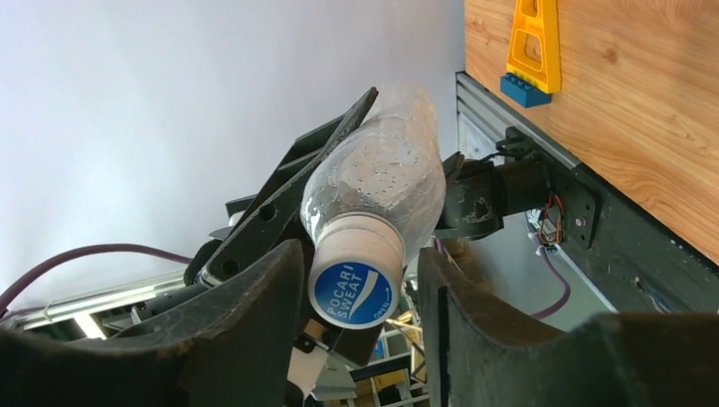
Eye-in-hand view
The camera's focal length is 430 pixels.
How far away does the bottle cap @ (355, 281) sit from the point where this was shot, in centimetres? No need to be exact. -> roughly 13 centimetres
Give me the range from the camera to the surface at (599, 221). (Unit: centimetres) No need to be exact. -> roughly 43 centimetres
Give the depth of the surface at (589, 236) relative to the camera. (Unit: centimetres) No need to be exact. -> roughly 44 centimetres
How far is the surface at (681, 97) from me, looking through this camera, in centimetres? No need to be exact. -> roughly 30 centimetres
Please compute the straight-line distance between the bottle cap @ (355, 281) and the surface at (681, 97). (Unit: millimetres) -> roughly 306 millimetres
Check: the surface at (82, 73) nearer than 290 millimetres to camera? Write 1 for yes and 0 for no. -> 0
